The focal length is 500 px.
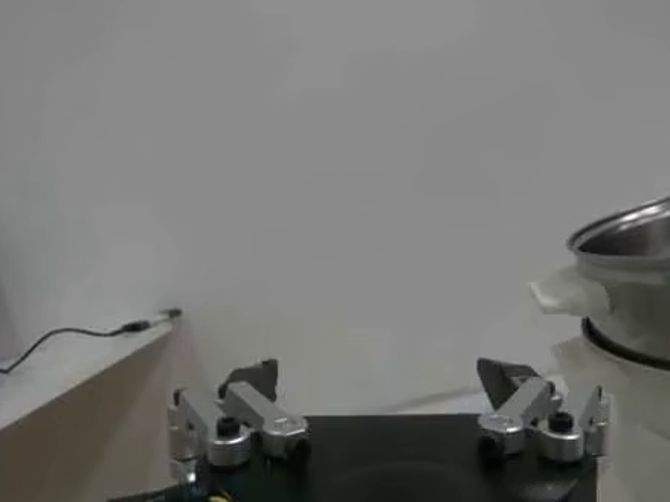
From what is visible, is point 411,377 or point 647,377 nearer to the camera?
point 647,377

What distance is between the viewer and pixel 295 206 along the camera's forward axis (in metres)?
0.715

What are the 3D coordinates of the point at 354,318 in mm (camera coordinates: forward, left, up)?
(720, -29, -96)

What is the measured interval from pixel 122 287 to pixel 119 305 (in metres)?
0.030

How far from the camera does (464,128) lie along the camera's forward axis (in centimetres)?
65.8

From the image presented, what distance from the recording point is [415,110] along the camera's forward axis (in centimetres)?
66.7

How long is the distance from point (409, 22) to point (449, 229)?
0.916 ft

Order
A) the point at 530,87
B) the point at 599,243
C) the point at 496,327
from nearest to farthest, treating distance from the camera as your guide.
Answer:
1. the point at 599,243
2. the point at 530,87
3. the point at 496,327

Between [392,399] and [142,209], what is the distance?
464mm

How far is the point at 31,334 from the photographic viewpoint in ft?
2.694

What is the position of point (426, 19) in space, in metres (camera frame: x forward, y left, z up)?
(0.650, -0.120, 0.304)

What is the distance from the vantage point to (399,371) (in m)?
0.719

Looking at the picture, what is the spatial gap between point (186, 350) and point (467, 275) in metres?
0.435

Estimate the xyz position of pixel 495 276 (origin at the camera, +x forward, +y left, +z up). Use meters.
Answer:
(0.677, -0.219, -0.035)

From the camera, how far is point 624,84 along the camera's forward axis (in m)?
0.615

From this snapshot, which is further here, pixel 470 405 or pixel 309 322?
pixel 309 322

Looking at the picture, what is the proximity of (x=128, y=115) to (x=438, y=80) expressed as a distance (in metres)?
0.450

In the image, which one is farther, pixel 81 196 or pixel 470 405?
pixel 81 196

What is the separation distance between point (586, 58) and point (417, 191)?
0.886ft

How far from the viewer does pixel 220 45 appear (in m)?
0.706

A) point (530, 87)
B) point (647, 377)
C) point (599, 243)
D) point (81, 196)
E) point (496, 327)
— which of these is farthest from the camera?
point (81, 196)

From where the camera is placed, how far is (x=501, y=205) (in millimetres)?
663

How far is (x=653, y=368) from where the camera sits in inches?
12.03
